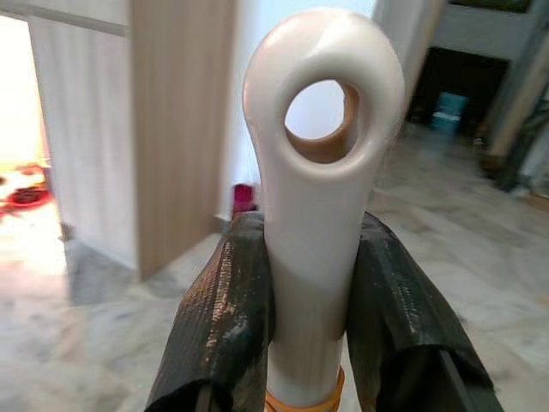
### how far between the point at (190,78) and the point at (94,383)
[inches] Just the number.
33.1

### Tell me which of the point at (146,272) and the point at (94,383) is more distant from the lens.
point at (146,272)

### How far is the point at (321,203) from where the picture was taken, in inches? Just the number.
2.5

### what depth is the point at (148,36) at
[inches] Just the number.
33.4

### What is the distance between the camera and the point at (190,78), in inches? Just the number.
39.8

### the camera and the point at (328,205) more than 1 inch apart?
Yes.

### What distance separates the point at (84,285) from the camera, in inches? Just the number.
41.8

